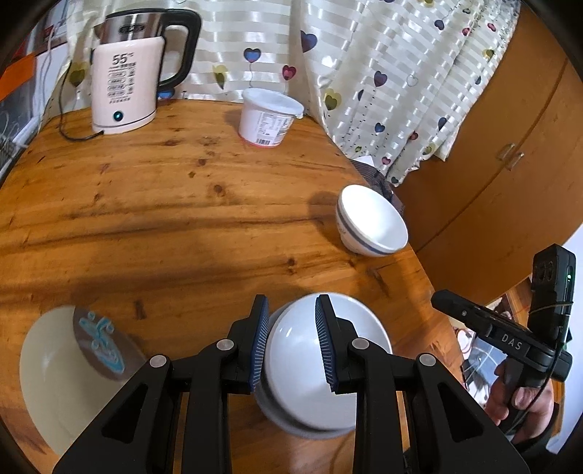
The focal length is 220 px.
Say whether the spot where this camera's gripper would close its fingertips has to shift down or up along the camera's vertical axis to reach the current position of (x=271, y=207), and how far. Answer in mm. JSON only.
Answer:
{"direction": "up", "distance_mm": 86}

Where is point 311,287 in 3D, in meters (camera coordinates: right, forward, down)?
(0.025, 0.253, 0.050)

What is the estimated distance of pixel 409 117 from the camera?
0.69 m

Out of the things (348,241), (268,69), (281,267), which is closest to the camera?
(281,267)

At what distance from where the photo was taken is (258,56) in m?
0.43

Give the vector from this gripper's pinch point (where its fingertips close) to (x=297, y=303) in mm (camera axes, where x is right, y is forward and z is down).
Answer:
(6, 34, 10)

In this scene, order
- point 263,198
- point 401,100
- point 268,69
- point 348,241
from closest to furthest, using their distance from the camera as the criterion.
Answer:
point 348,241 < point 263,198 < point 268,69 < point 401,100

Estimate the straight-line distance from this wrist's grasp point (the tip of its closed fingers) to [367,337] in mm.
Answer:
97

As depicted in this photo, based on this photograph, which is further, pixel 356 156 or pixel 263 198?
pixel 356 156

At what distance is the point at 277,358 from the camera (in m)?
0.14

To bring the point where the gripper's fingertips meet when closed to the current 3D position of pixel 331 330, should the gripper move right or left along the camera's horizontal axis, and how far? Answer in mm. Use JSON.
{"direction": "right", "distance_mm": 18}

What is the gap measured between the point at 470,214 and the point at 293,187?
831 millimetres

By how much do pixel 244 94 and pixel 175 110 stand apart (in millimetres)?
187

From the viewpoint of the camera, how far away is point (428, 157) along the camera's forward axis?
0.79m

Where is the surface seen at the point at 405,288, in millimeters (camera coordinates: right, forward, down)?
(180, 311, 69)

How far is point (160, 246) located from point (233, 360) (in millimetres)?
183

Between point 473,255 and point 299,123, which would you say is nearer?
point 299,123

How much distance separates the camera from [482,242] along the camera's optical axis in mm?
667

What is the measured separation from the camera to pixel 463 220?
73.8 cm

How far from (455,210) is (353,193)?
2.584ft

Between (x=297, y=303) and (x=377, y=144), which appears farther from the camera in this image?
(x=377, y=144)

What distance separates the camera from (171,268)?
203mm

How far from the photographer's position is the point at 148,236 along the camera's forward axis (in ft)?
0.69

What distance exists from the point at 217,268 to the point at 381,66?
83.3cm

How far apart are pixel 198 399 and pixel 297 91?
714 millimetres

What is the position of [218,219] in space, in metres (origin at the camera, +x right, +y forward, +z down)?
(-0.086, 0.260, -0.031)

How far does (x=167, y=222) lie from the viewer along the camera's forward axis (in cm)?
23.0
